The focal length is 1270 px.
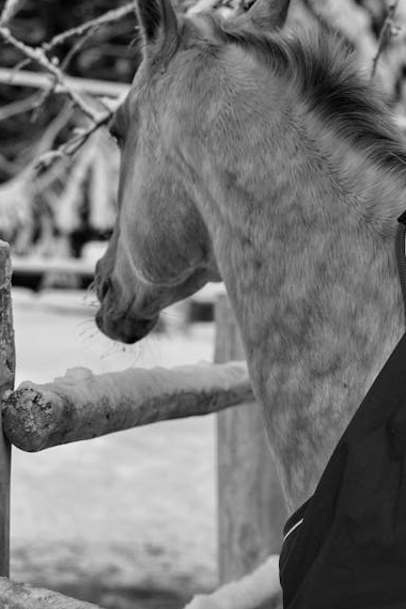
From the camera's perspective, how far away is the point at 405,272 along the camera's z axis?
5.84 feet

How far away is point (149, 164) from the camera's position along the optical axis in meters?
2.23

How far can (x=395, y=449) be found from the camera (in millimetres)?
1628

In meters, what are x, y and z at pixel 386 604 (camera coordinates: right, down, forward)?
(0.23, 0.37, 1.57)

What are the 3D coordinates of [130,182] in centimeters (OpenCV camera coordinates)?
(-13, -22, 229)

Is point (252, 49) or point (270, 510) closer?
point (252, 49)

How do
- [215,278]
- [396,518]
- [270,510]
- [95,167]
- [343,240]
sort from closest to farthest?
1. [396,518]
2. [343,240]
3. [215,278]
4. [270,510]
5. [95,167]

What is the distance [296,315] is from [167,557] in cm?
365

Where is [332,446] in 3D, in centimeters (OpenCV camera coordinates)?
(19, 21, 190)

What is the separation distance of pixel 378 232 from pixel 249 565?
180cm

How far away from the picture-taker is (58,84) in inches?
122

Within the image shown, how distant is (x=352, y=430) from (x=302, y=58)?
724mm

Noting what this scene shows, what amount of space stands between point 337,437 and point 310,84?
0.59 metres

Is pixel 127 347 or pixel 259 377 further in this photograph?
pixel 127 347

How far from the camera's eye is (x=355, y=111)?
2067mm

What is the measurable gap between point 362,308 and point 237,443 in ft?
5.53

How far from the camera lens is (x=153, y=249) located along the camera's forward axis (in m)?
2.27

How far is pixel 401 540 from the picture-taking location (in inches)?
61.9

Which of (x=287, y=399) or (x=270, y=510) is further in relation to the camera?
(x=270, y=510)

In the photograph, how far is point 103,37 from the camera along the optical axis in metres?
11.8

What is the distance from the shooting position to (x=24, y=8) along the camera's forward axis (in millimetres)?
12077

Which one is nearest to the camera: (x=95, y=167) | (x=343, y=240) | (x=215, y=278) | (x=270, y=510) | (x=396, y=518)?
(x=396, y=518)

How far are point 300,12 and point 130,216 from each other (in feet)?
28.1
